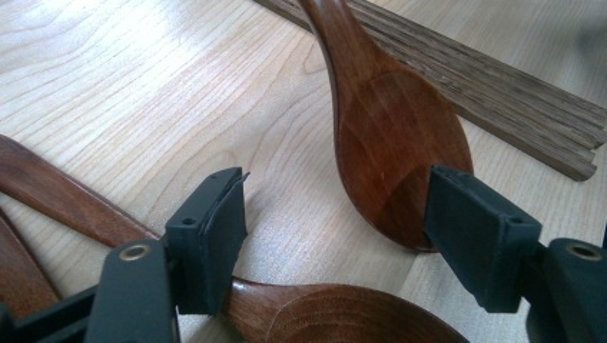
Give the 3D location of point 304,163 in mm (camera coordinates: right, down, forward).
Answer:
(0, -3, 121)

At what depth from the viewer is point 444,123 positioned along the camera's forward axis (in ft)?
0.29

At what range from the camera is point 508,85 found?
0.14 m

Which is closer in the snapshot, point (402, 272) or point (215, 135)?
point (402, 272)

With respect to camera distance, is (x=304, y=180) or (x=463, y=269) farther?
(x=304, y=180)

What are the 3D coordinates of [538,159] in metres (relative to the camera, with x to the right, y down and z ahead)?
(0.099, -0.005, 0.130)

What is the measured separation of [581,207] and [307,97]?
119 millimetres

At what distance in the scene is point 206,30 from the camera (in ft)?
0.51

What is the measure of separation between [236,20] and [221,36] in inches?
0.57

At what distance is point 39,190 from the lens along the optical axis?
9.9 centimetres

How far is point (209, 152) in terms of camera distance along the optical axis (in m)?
0.12

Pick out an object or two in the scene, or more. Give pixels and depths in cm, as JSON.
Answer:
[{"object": "chopsticks", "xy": [486, 92], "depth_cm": 14.2}]

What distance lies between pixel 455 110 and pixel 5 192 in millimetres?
171

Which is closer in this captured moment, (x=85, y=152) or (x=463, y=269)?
(x=463, y=269)

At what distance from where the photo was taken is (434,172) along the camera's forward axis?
0.276 ft

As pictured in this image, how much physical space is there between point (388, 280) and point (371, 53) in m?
0.07

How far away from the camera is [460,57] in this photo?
0.497 ft

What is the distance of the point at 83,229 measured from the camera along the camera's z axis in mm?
99
